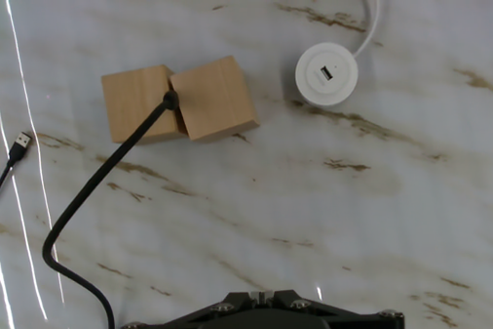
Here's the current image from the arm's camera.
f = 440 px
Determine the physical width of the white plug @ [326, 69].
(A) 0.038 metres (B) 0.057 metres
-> (B)
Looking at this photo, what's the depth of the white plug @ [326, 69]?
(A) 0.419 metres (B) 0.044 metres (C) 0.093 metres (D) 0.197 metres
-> (A)
